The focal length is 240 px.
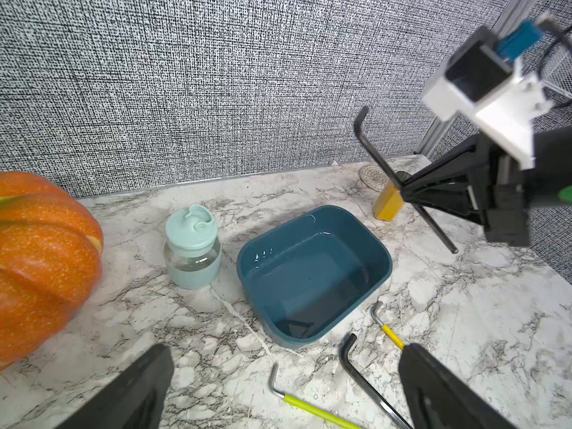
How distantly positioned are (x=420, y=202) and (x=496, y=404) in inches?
13.37

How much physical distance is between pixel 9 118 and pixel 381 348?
2.090 feet

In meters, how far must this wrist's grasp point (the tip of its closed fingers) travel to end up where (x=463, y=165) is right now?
0.194

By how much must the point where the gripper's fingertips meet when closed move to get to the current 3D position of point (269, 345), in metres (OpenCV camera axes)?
(-0.022, 0.120, 0.240)

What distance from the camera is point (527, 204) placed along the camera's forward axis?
0.587ft

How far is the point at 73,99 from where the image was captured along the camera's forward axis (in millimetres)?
359

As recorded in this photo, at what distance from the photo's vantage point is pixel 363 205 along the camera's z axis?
57.2 cm

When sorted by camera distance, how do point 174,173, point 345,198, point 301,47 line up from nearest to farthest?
point 301,47 → point 174,173 → point 345,198

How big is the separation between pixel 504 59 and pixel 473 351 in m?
0.430

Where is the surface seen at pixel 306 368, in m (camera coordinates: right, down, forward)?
(0.028, 0.198, 0.327)

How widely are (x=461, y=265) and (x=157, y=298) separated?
1.920 feet

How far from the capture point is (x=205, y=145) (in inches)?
19.64

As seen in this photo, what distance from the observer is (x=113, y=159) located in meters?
0.436

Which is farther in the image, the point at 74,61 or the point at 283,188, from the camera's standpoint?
the point at 283,188

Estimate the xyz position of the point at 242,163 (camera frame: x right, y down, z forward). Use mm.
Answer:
(-103, -113, 565)

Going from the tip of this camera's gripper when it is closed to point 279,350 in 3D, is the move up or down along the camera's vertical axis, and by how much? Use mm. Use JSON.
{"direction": "down", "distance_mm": 126}

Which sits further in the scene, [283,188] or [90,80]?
[283,188]

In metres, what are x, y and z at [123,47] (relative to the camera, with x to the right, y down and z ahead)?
(-0.239, -0.229, 0.348)

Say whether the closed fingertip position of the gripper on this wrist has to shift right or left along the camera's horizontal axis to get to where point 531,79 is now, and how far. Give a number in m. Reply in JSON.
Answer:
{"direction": "right", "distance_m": 0.151}

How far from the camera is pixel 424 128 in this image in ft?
2.567

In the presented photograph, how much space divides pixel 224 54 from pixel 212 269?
0.339m

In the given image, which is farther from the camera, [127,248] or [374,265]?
[374,265]

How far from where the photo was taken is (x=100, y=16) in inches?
12.54

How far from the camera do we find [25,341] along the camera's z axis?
223 millimetres

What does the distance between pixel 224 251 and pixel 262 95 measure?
30.0 centimetres

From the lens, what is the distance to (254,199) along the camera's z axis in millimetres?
507

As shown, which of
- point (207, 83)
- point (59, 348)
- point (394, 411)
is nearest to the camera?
point (59, 348)
